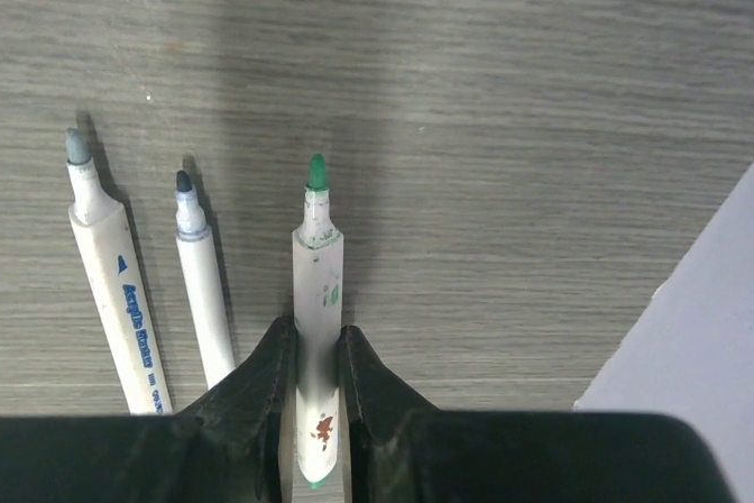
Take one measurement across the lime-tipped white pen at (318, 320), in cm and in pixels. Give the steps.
Actual size ≈ 1.2 cm
Edges: (295, 320), (340, 320)
Size in the image = 340 - 295 = 45 px
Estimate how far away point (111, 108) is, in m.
0.104
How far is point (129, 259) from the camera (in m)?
0.123
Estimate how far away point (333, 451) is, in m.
0.151
